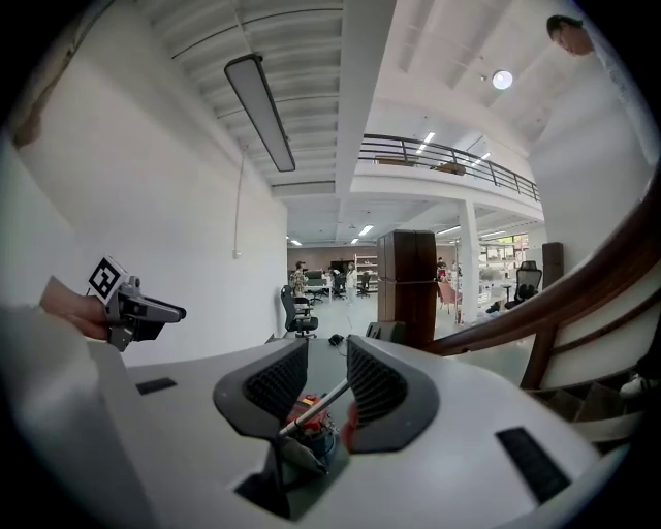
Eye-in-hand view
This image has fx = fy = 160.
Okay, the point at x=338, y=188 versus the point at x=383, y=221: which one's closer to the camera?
point at x=338, y=188
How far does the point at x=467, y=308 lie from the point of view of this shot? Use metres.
2.40
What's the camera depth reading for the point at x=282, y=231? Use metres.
3.33
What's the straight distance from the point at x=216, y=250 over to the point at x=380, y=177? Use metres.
2.60
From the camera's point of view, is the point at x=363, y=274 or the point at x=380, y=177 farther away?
point at x=363, y=274
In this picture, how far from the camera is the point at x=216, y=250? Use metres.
1.24
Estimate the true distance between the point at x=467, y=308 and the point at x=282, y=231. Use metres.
4.15
